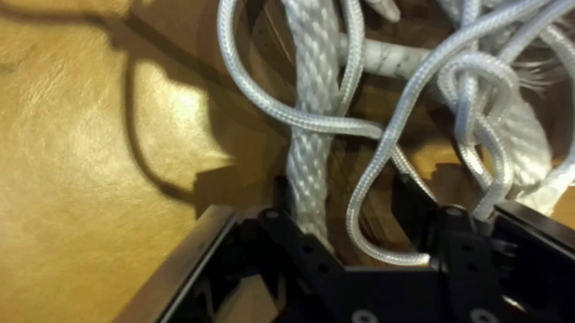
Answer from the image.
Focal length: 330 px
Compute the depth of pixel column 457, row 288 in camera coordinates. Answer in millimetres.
Close to 77 mm.

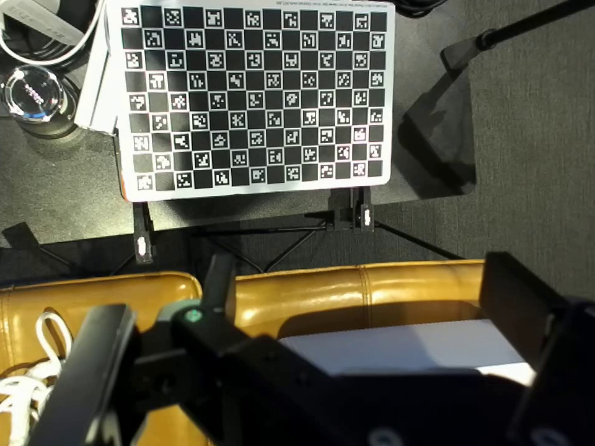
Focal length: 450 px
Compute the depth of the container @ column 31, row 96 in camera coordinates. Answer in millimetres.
Close to 432 mm.

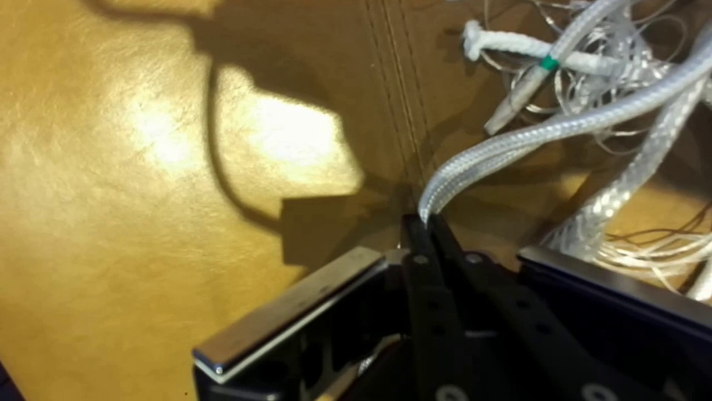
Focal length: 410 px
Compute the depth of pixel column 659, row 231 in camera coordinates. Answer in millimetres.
Close to 162 mm.

